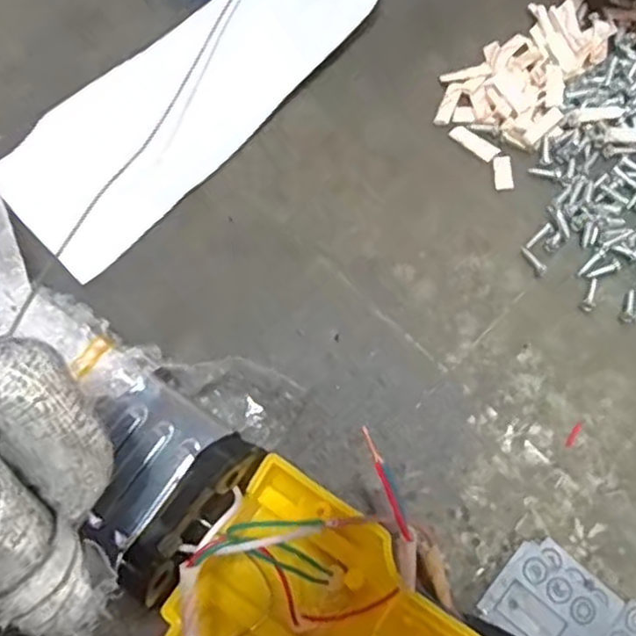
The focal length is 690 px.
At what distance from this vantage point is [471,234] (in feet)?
0.896

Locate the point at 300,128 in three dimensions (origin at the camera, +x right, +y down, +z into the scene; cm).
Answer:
(-0.6, -7.9, 29.1)

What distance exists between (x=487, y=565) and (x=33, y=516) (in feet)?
0.512

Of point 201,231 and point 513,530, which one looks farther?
point 201,231

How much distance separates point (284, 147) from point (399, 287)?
3.00 inches

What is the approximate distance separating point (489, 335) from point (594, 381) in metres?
0.044

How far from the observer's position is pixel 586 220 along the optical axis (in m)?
0.265

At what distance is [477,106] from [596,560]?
0.186 meters

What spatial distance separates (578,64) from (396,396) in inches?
6.15

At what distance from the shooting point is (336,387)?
0.260 meters

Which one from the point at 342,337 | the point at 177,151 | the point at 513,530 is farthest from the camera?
the point at 177,151

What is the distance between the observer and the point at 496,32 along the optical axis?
0.298 m

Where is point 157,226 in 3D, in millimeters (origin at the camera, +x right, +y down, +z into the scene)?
(-63, -36, 286)

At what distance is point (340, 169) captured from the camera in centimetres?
28.6

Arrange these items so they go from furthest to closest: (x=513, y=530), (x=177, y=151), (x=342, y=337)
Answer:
(x=177, y=151)
(x=342, y=337)
(x=513, y=530)

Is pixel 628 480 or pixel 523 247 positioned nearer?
pixel 628 480

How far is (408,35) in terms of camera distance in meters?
0.301

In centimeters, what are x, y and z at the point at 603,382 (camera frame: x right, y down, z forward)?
(10.9, 2.5, 25.1)

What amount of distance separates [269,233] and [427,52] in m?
0.107

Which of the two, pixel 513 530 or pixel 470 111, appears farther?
pixel 470 111

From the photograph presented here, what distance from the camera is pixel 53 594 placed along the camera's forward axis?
0.149 meters

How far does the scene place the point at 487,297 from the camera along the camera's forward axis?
0.266 meters

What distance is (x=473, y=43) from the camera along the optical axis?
0.299 meters
